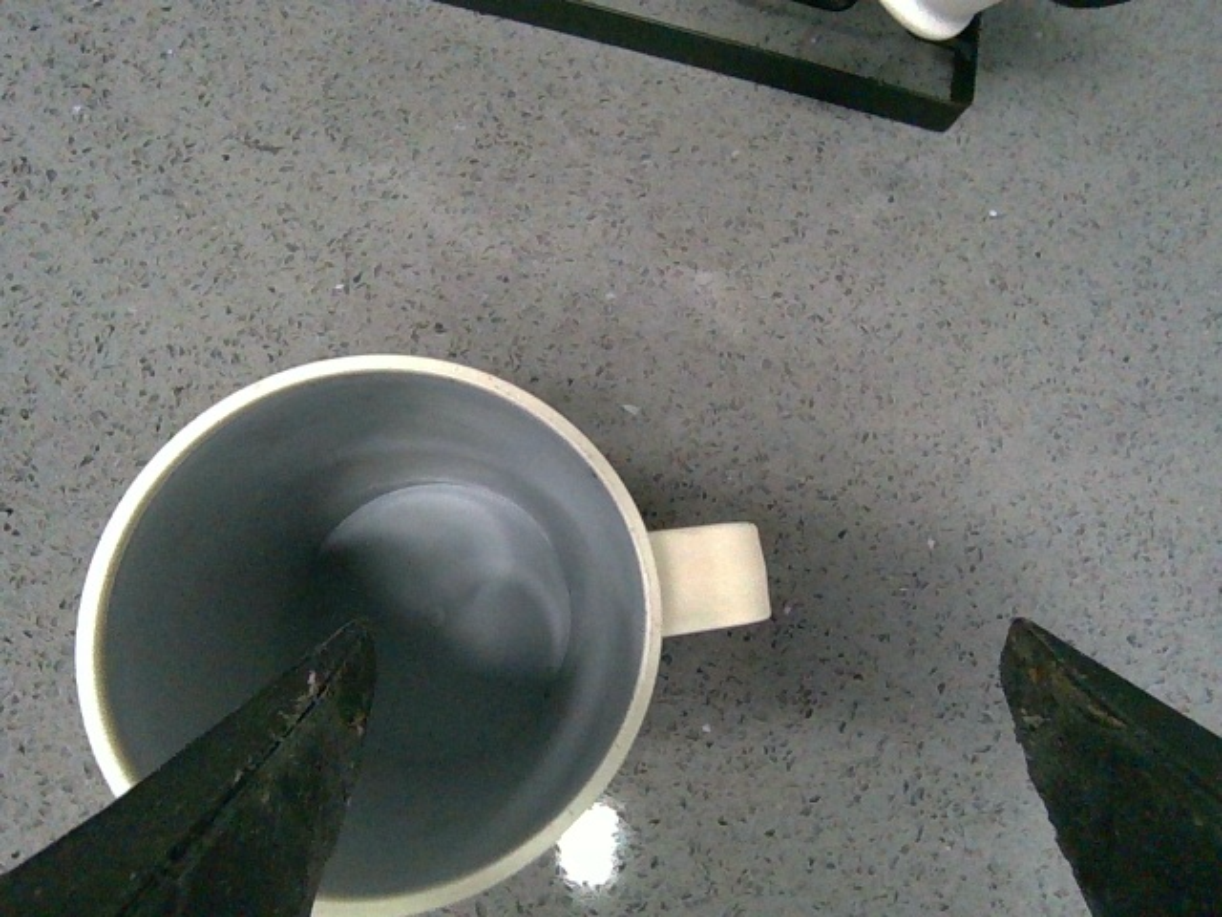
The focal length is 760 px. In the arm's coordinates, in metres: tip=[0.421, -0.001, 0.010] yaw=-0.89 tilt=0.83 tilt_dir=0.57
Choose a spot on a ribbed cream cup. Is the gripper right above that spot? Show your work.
Ribbed cream cup: pixel (382, 554)
Where the gripper would land: (649, 646)
Offset right in the image ≈ -0.056 m
Offset up in the image ≈ 0.028 m
Image right, in the arm's axes = (cos(yaw), sin(yaw)) = (cos(-0.89), sin(-0.89)) = (0.629, -0.777)
Image up, in the arm's axes = (-sin(yaw), cos(yaw)) = (0.777, 0.629)
Move = offset right × image right + offset up × image up = -0.056 × (0.629, -0.777) + 0.028 × (0.777, 0.629) = (-0.013, 0.061) m
Goal = tip + move = (0.421, -0.001) + (-0.013, 0.061) = (0.408, 0.060) m
Distance to move = √((-0.013)² + 0.061²) = 0.062 m
Lined up (within 0.02 m)? 0.062 ≥ 0.02, so no
